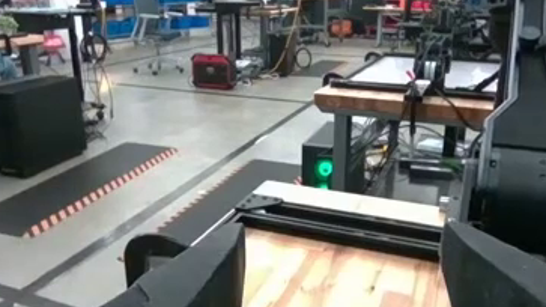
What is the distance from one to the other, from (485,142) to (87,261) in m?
2.218

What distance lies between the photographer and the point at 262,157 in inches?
131.36

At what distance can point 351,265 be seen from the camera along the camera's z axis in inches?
25.72

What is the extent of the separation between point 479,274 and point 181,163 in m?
3.271

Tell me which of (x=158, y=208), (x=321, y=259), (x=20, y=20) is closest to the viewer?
(x=321, y=259)

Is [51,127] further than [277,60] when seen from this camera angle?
No

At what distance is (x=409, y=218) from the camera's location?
0.745 m

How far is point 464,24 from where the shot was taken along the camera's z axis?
1794mm

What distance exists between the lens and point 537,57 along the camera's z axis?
0.942ft

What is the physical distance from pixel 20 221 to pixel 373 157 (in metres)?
1.831

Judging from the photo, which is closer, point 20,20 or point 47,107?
point 47,107

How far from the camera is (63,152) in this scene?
3364mm

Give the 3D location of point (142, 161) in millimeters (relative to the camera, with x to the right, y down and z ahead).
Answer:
(-874, 58, 3343)

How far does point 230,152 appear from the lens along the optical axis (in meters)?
3.452

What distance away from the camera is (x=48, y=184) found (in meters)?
3.030

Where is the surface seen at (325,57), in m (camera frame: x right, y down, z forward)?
(0.615, -1.098, 5.617)

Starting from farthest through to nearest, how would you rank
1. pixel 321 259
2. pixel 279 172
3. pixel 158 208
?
pixel 279 172, pixel 158 208, pixel 321 259

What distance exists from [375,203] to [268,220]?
0.186 meters

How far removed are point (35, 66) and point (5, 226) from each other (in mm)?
1527

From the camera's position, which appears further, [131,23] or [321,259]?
[131,23]

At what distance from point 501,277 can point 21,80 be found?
11.896 ft

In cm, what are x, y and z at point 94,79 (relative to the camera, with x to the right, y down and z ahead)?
(-165.9, -69.1, 466.2)

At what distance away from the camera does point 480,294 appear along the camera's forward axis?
0.280ft
